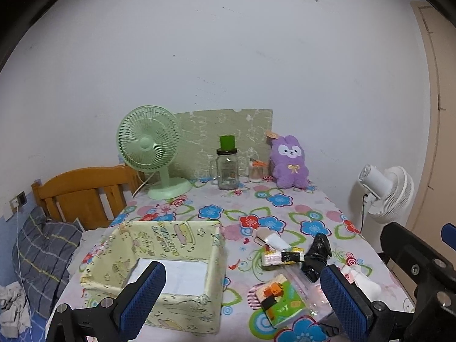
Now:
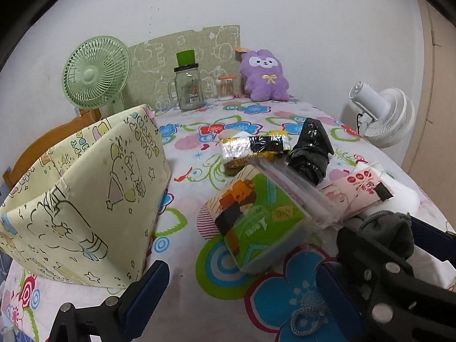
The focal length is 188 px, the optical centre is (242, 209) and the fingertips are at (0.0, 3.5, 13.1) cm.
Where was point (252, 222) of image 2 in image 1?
[281, 306]
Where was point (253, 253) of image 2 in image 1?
[280, 320]
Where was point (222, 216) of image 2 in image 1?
[265, 301]
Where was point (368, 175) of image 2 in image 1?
[347, 277]
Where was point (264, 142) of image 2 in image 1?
[289, 256]
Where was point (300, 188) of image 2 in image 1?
[305, 286]
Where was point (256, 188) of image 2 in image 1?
[284, 288]
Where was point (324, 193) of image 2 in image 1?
[319, 288]
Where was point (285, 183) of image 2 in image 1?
[298, 284]
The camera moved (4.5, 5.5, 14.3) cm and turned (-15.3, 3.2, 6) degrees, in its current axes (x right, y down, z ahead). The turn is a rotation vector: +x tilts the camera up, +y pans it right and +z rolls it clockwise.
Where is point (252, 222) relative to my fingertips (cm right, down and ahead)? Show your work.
Match in image 1: (281, 306)
Lens distortion: too large to triangulate
Depth ≈ 12.3 cm
Right of the camera = (x - centre x) · depth / focal length = (252 - 242) · 12.3 / 188 = 0.7 cm
Down from the camera = (y - centre y) · depth / focal length = (222 - 209) · 12.3 / 188 = 0.9 cm
Offset = (right, down, depth) - fingertips = (0.7, 0.9, 12.3) - (0.0, 3.5, 13.1) = (0.7, -2.6, -0.8) cm
Between the fingers? no
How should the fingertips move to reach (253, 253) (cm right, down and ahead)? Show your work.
Match in image 1: (280, 320)
Lens distortion: too large to triangulate
Depth ≈ 11.3 cm
Right of the camera = (x - centre x) · depth / focal length = (253 - 242) · 11.3 / 188 = 0.7 cm
Down from the camera = (y - centre y) · depth / focal length = (253 - 209) · 11.3 / 188 = 2.6 cm
Offset = (right, down, depth) - fingertips = (0.7, 2.6, 11.3) - (0.0, 3.5, 13.1) = (0.7, -0.9, -1.8) cm
Between the fingers? maybe
